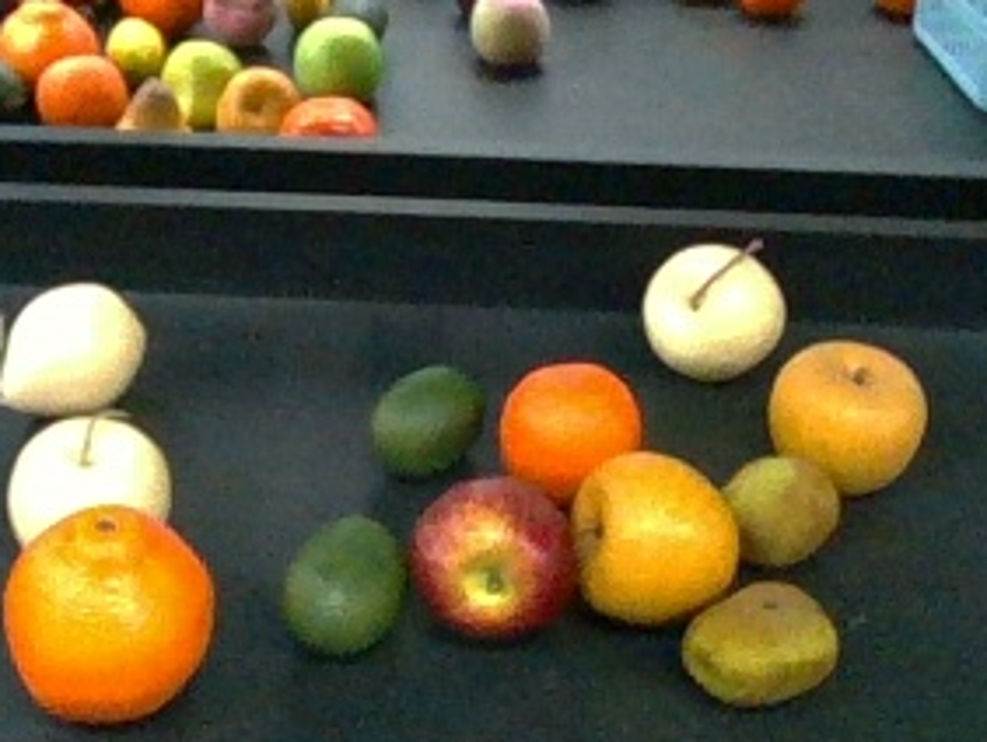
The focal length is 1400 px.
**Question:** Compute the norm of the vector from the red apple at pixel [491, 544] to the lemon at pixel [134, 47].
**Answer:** 1.003 metres

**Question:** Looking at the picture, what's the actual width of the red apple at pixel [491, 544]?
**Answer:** 0.082 metres

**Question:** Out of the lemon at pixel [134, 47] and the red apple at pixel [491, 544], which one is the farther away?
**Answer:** the lemon

